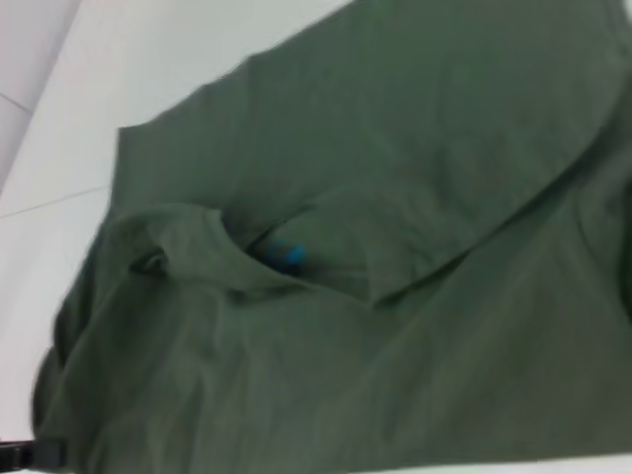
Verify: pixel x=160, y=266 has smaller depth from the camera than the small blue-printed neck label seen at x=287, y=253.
No
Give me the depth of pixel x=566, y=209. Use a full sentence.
The camera is separated from pixel x=566, y=209 by 12.7 inches.
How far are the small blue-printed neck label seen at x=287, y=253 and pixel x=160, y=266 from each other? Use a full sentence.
The vector from the small blue-printed neck label seen at x=287, y=253 to pixel x=160, y=266 has a length of 5.7 inches.
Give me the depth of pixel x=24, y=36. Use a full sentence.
Looking through the camera, pixel x=24, y=36 is about 38.0 inches away.
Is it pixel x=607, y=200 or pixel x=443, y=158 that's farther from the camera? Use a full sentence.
Comparing pixel x=607, y=200 with pixel x=443, y=158, the object at greater depth is pixel x=443, y=158.
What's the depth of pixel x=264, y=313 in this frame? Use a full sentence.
The range from the camera to pixel x=264, y=313 is 17.2 inches.
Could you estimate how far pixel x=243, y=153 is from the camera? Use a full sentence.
From the viewpoint of this photo, pixel x=243, y=153 is 21.5 inches away.
